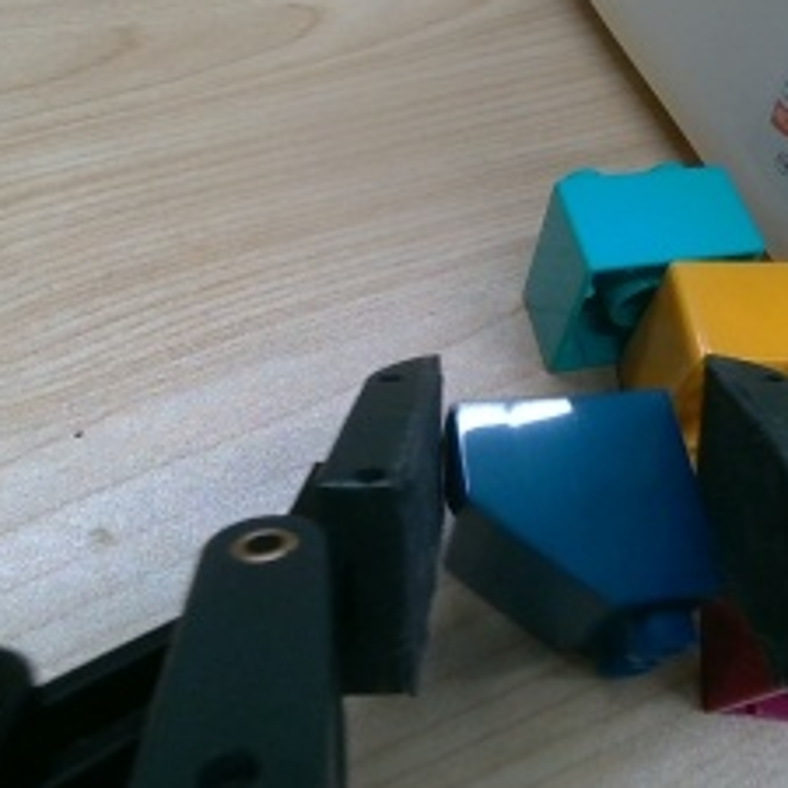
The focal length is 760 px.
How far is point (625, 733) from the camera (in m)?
0.114
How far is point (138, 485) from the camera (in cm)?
12.1
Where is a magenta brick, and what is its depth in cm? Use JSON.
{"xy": [744, 677], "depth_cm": 10.4}
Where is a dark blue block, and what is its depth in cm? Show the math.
Position in the image: (579, 523)
Edges: (571, 395), (591, 664)
Apparent size = sqrt((591 - 571)^2 + (664 - 395)^2) = 270 px
Actual size ≈ 3.3 cm
Distance from the camera = focal length * actual size / apparent size = 760 * 3.3 / 270 = 9.3 cm
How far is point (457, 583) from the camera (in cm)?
12.1
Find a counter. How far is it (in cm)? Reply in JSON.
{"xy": [75, 222], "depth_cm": 14.4}
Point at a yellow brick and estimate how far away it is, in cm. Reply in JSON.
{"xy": [761, 327], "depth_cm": 11.6}
